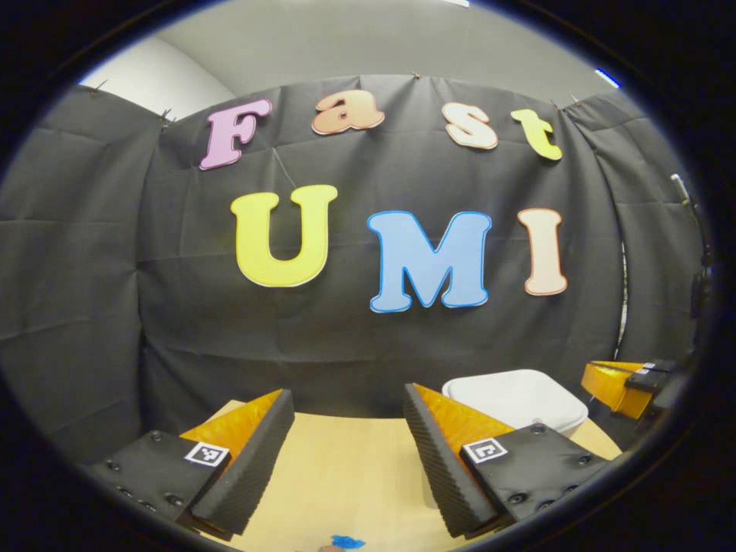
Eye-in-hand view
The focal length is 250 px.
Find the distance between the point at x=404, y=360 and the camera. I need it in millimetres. 547 millimetres
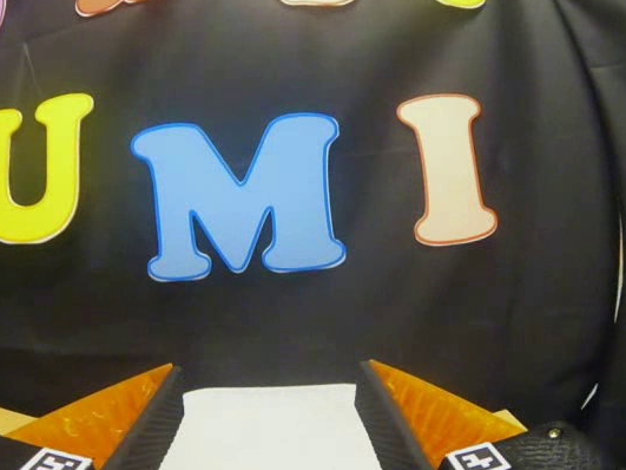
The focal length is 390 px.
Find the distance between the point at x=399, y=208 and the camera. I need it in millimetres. 613 millimetres
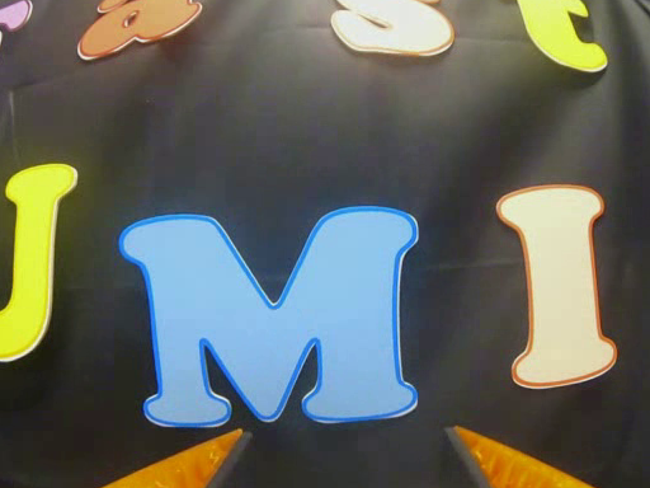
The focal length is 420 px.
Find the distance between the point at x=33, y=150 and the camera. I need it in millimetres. 446 millimetres
